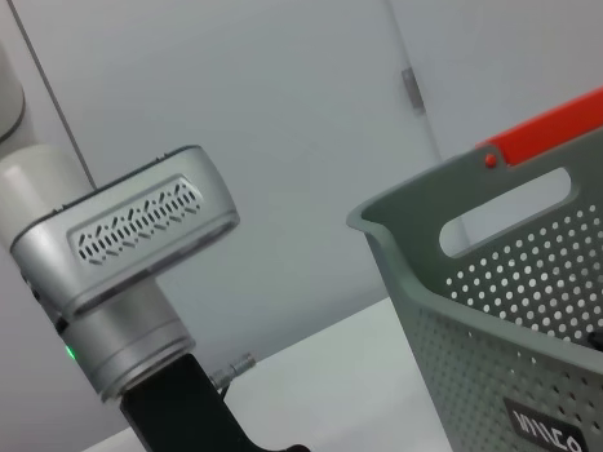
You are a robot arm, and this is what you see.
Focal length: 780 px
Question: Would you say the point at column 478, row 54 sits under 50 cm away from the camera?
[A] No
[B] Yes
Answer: A

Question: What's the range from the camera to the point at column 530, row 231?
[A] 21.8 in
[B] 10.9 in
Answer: A

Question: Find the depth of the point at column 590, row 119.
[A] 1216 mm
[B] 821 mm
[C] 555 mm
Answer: C

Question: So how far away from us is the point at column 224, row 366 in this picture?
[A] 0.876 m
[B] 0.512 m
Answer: A

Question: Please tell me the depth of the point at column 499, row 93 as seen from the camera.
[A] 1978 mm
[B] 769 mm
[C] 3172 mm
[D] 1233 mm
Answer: B

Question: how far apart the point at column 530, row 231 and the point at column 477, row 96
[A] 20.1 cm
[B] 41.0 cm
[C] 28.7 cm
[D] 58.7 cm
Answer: C

